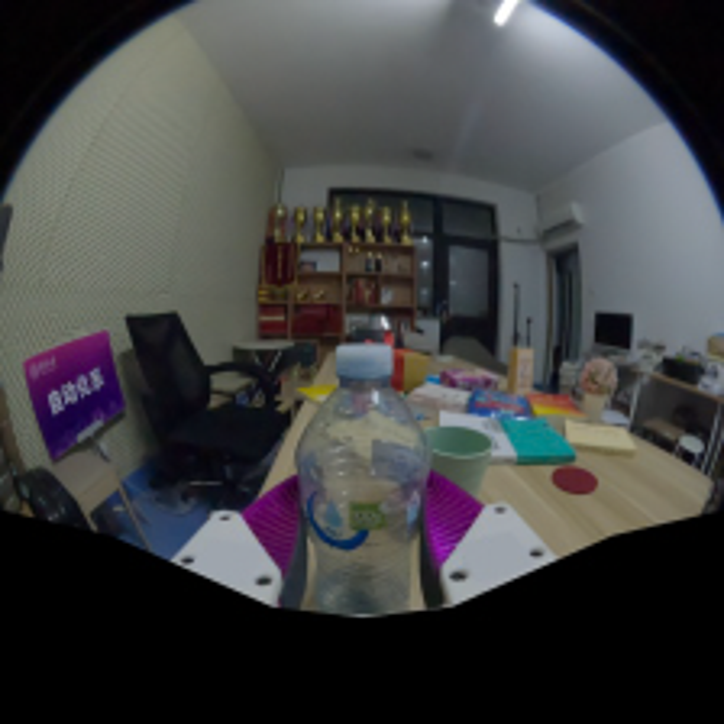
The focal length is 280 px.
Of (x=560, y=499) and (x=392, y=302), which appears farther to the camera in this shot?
(x=392, y=302)

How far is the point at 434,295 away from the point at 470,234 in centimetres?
106.8

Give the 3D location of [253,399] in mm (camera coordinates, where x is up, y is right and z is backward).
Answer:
(-344, -978, -2366)

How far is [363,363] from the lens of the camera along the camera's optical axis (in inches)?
4.21

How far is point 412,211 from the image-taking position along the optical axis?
11.142 ft

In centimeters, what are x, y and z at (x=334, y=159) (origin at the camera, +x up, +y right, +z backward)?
(265.3, -38.8, -303.0)

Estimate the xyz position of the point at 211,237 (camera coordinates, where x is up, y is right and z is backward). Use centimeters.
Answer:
(101.2, -125.2, -191.8)

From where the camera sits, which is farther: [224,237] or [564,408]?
[224,237]

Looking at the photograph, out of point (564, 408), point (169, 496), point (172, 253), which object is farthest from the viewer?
point (172, 253)

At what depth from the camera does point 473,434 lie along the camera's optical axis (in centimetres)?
29.1

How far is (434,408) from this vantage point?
676 millimetres

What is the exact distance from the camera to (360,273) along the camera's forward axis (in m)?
3.217

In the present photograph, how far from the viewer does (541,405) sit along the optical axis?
664mm

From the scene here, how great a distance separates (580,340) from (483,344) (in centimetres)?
143.7

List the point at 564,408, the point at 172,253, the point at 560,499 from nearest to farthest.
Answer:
the point at 560,499, the point at 564,408, the point at 172,253

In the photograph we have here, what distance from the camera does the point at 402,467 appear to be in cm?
9.7

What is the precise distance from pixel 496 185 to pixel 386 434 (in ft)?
15.222

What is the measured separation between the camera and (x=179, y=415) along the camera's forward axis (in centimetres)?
115.2

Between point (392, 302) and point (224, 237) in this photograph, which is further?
point (392, 302)

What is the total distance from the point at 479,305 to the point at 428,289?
78.0cm

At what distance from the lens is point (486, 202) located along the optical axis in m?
3.363

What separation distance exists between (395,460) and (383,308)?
335.2 centimetres

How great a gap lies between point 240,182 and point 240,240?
0.623 m
